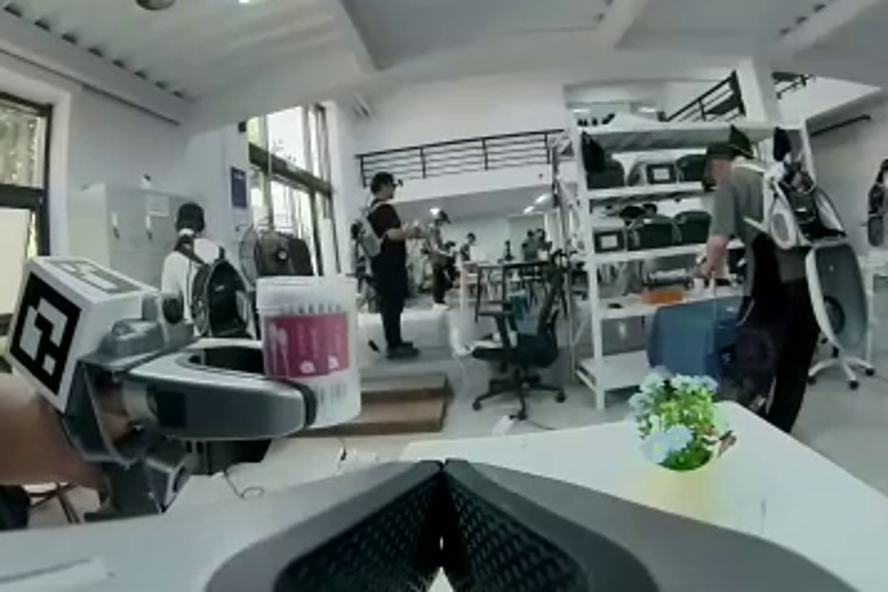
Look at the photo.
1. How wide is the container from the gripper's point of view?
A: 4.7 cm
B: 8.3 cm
A: 4.7 cm
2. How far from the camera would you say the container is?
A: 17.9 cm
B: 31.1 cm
A: 17.9 cm
